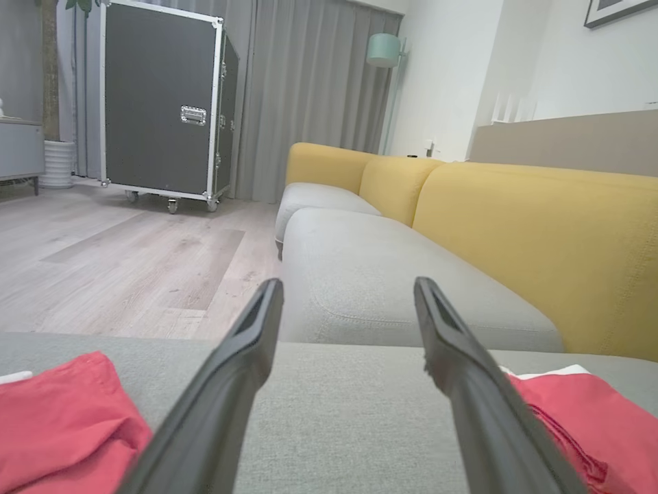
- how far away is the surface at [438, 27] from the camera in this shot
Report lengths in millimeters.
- 2396 mm
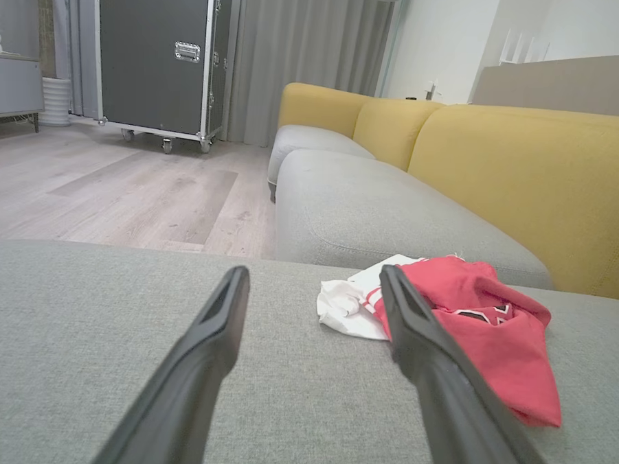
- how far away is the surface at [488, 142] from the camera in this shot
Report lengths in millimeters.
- 1080 mm
